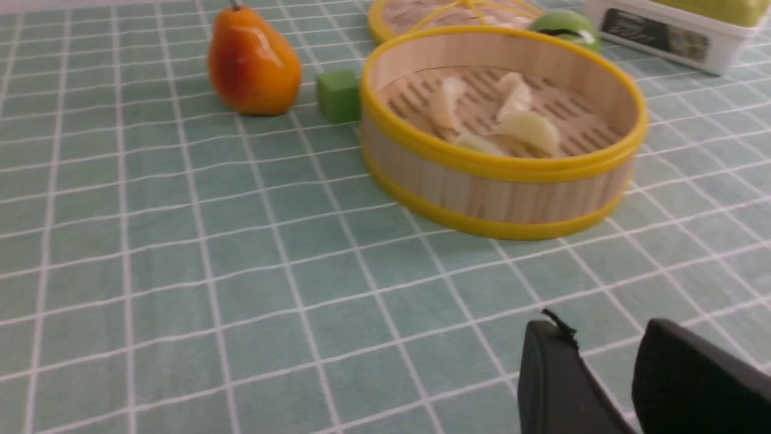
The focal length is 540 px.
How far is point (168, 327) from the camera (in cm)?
31.6
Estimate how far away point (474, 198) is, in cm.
36.6
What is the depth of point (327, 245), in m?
0.37
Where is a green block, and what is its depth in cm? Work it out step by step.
Position in the image: (335, 83)
Edges: (336, 70), (340, 122)
Size in pixels = √((340 − 336)² + (122 − 70)²) = 52 px
Real size ≈ 4.6 cm
Depth = focal length × real size / size in pixels = 540 × 4.6 / 52 = 47.8 cm
